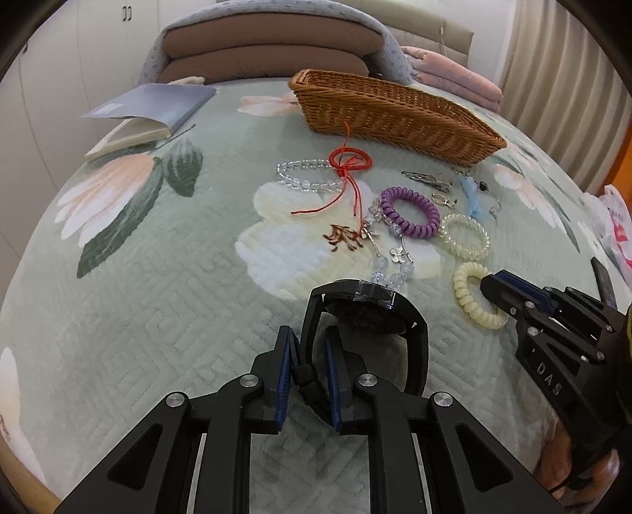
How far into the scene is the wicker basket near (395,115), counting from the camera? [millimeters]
216
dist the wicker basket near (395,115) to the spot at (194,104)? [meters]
0.335
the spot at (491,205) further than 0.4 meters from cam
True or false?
false
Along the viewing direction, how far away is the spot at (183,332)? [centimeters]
11.8
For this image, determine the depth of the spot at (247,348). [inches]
4.6
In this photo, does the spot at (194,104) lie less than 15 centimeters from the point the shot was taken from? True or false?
false
